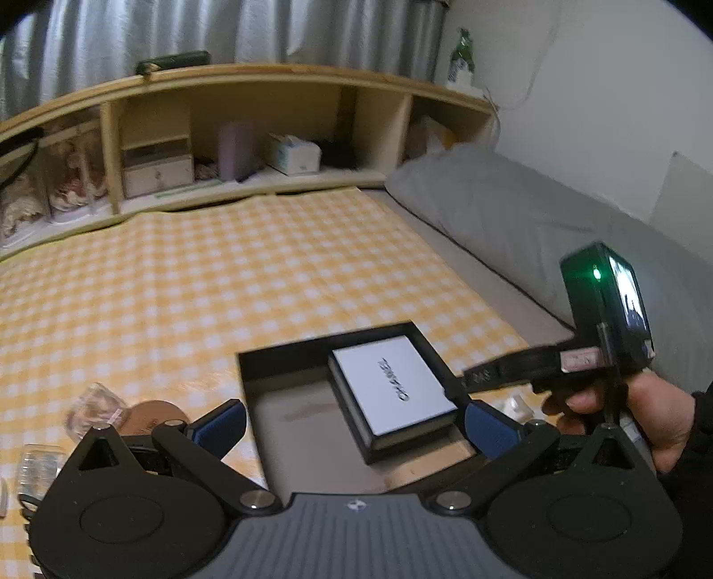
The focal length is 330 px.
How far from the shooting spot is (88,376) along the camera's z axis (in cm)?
30.8

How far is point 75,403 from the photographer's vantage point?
0.907 ft

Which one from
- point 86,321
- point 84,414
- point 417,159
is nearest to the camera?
point 84,414

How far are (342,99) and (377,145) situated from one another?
0.668 feet

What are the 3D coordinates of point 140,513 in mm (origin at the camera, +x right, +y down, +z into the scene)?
(-42, 37, 47)

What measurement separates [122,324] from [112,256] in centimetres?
18.6

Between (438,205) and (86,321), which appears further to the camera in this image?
(438,205)

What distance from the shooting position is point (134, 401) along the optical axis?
0.31 metres

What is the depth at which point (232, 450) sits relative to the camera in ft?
0.96

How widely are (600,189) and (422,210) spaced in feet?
1.64

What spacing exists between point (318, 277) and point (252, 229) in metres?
0.19

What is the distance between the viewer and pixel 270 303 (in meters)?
0.46

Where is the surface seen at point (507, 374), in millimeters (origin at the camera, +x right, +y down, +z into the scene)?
(97, 31, 194)

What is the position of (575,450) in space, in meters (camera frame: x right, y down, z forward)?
(0.065, 0.037, 0.078)

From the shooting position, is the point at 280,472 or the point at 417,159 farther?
the point at 417,159

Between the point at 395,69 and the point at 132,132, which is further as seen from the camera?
the point at 395,69

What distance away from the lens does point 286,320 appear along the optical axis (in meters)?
0.44

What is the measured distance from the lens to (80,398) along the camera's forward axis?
282mm

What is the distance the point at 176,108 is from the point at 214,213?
1.018 ft

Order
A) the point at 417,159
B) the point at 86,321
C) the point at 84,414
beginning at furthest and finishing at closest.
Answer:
the point at 417,159
the point at 86,321
the point at 84,414

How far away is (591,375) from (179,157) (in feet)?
2.70

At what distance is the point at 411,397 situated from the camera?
0.31 meters

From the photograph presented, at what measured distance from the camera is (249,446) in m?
0.30
